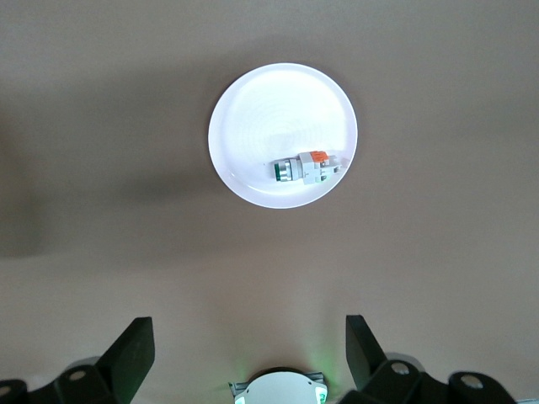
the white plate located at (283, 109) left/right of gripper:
right
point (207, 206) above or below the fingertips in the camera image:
above
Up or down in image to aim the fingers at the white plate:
up
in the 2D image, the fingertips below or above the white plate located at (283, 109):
below
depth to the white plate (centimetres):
39.8
